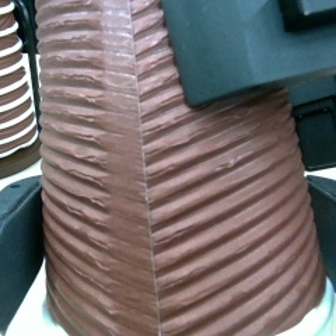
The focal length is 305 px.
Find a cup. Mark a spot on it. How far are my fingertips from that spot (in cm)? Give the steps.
Where the fingertips would meet: pixel (175, 188), depth ≈ 11.4 cm
Cup: pixel (168, 182), depth ≈ 5.6 cm
Forward = object depth - fingertip depth = 5.6 - 11.4 = -5.8 cm
Right of the fingertips ≈ -0.6 cm
Down from the fingertips ≈ -0.5 cm
Distance = √(forward² + right² + down²) = √((-5.8)² + (-0.6)² + (-0.5)²) = 5.9 cm
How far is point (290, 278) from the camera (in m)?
0.065
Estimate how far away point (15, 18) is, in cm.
24.0
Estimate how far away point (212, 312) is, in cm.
5.8
